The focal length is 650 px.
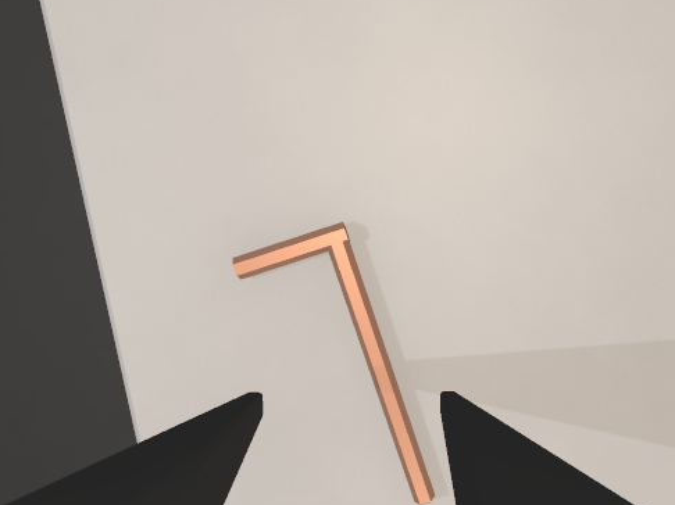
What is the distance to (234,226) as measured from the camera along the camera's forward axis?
176 mm

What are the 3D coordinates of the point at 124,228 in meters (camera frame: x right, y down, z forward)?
(-0.057, -0.006, 0.178)

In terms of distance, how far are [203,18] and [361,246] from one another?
0.231 feet

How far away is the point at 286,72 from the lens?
0.560 feet

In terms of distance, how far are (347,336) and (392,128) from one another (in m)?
0.057

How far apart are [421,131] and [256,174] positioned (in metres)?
0.045

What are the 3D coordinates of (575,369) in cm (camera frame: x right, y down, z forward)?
(6.7, 3.3, 17.5)

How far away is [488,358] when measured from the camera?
0.176m

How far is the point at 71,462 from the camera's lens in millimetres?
1191

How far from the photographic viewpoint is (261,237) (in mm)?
176

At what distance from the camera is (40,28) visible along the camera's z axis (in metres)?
1.100

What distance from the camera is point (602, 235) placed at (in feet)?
0.558

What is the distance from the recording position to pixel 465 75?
16.8 cm
